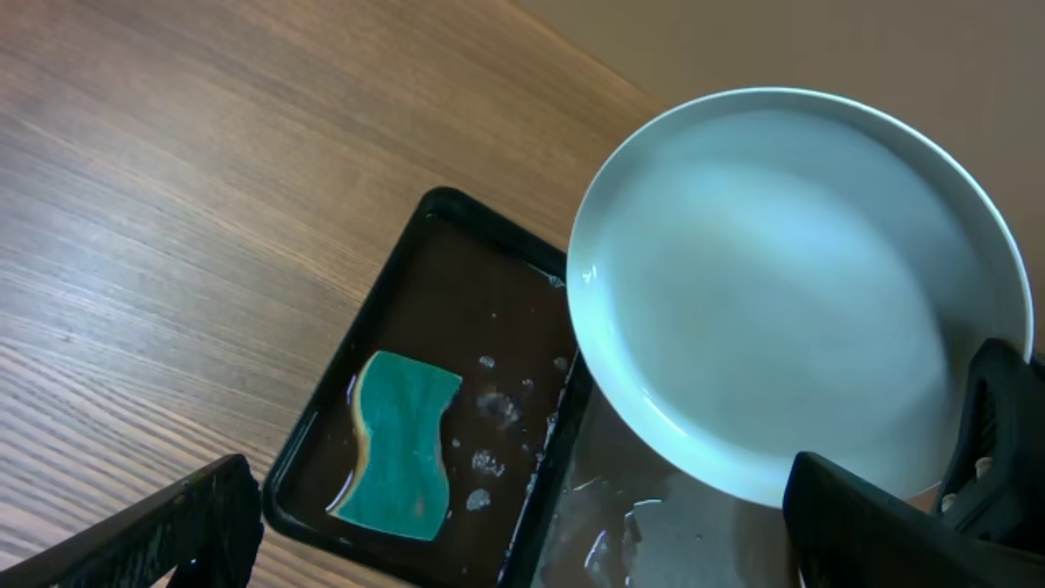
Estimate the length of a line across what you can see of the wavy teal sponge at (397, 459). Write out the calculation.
Physical span ≈ 11.6 cm
Endpoints: (382, 531), (418, 361)
Apparent span = sqrt((418 - 382)^2 + (531 - 361)^2) = 174 px
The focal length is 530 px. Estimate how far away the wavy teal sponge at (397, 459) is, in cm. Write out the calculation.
Depth = focal length * physical span / apparent span = 530 * 11.6 / 174 = 35.3 cm
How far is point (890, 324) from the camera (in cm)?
20.5
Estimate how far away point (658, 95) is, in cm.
60.7
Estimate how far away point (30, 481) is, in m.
0.296
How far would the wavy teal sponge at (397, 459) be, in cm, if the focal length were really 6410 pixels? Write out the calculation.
Depth = focal length * physical span / apparent span = 6410 * 11.6 / 174 = 427.3 cm
